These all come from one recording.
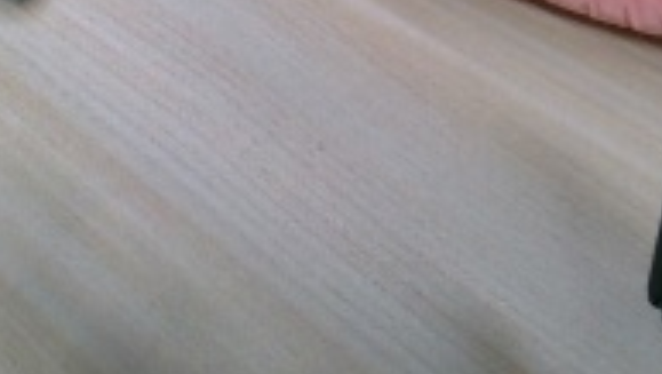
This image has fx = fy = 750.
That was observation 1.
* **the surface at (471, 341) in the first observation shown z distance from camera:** 4.9 inches
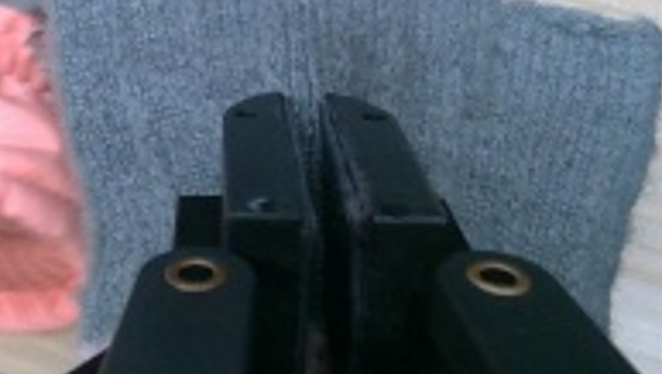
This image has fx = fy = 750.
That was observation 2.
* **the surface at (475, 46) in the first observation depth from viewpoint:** 5.8 inches
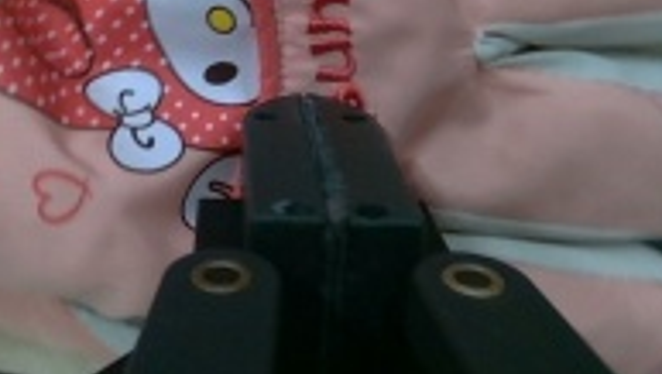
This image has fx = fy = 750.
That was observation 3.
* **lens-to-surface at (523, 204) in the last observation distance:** 3.9 inches
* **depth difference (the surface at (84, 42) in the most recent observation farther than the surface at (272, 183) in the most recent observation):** 1.3 inches
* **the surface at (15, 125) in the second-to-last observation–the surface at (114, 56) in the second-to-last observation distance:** 1.5 inches
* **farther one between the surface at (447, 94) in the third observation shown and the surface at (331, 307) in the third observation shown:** The surface at (447, 94) in the third observation shown
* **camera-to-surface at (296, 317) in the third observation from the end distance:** 4.8 inches
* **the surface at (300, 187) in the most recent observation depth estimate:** 3.0 inches
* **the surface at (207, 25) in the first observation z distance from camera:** 5.6 inches
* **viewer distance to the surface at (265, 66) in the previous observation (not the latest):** 5.2 inches
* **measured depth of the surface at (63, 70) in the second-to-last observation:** 5.2 inches
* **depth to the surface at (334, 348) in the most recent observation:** 3.0 inches
